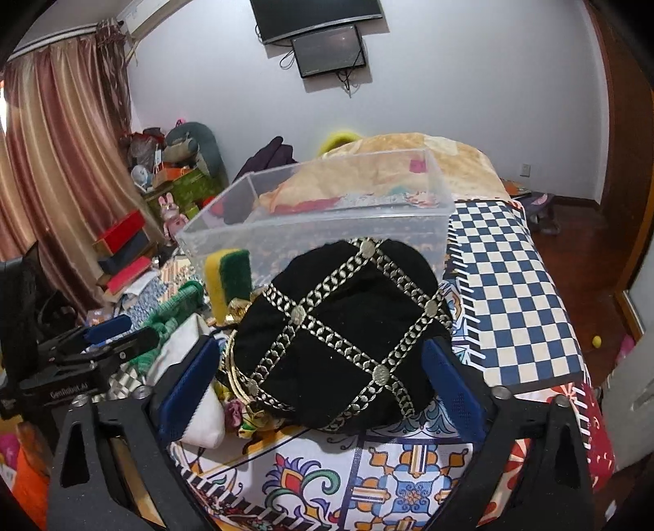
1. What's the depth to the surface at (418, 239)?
approximately 16.8 centimeters
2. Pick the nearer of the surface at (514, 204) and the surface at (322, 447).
the surface at (322, 447)
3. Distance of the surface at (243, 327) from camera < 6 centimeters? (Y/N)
N
